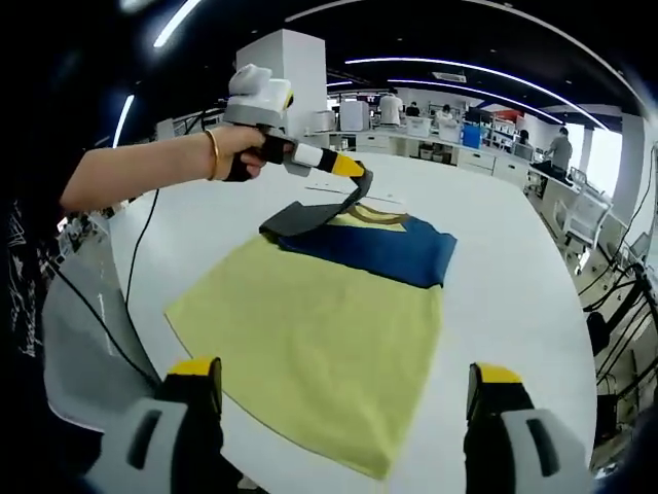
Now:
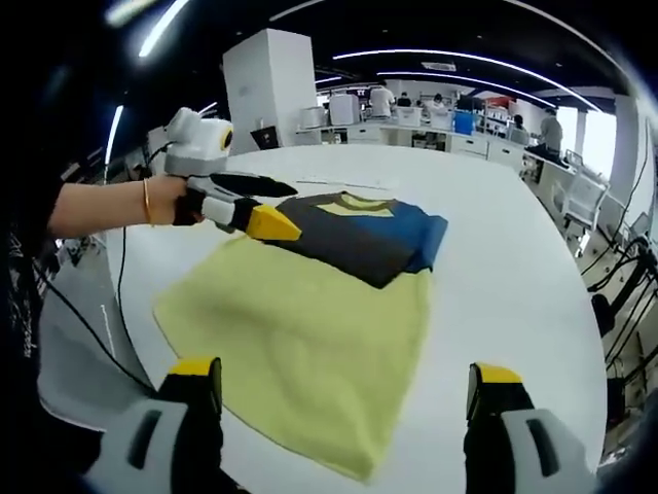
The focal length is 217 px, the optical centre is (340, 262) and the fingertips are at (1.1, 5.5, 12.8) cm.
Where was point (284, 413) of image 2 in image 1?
[300, 411]
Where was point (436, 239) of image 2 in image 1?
[446, 256]
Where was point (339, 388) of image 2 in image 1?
[356, 390]
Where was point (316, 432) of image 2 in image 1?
[333, 431]
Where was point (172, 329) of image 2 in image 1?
[183, 328]
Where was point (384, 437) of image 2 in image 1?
[400, 436]
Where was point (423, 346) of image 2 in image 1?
[433, 357]
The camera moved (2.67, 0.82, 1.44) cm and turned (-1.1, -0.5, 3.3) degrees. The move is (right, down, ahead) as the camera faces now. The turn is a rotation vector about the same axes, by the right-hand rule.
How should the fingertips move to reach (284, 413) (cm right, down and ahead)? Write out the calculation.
Match in image 1: (300, 411)
Lens distortion: too large to triangulate
Depth by eye ~ 15.0 cm
Right of the camera ~ -4.8 cm
Down from the camera ~ 13.0 cm
Offset = (right, down, depth) - fingertips = (-4.8, 13.0, 15.0) - (1.1, 5.5, 12.8) = (-5.9, 7.5, 2.2) cm
If I closed now, would that point be between the fingertips? no
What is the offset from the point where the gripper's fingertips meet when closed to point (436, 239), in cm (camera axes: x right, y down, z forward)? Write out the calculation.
Match in image 1: (446, 256)
Lens distortion: too large to triangulate
Depth by eye ~ 29.9 cm
Right of the camera ~ 14.3 cm
Down from the camera ~ -3.5 cm
Offset = (right, down, depth) - fingertips = (14.3, -3.5, 29.9) - (1.1, 5.5, 12.8) = (13.2, -9.0, 17.1) cm
If I closed now, would that point be between the fingertips? no
